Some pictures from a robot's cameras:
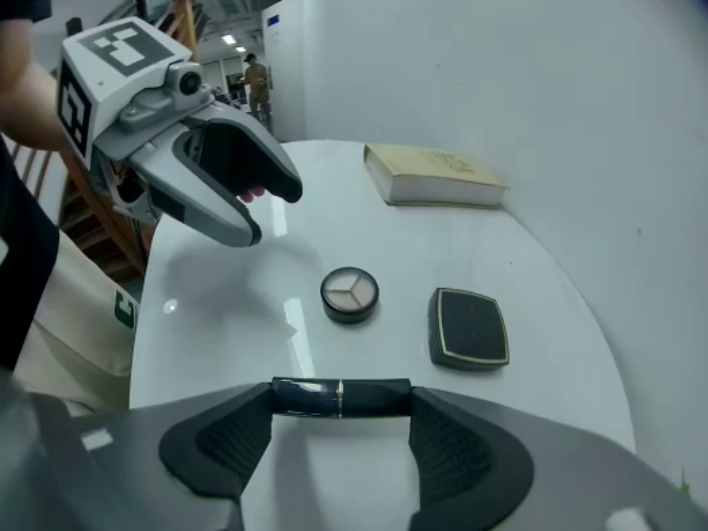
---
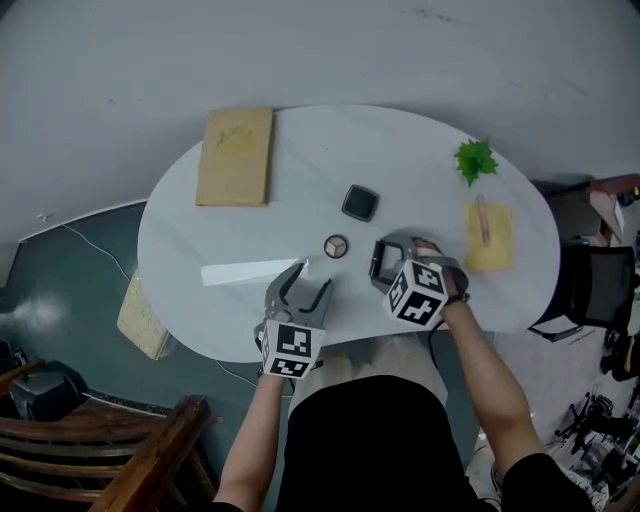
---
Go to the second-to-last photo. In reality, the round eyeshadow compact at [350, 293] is 5 cm wide.
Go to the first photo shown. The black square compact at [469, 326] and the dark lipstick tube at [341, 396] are 12 cm apart.
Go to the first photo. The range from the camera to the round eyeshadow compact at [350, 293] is 17 cm.
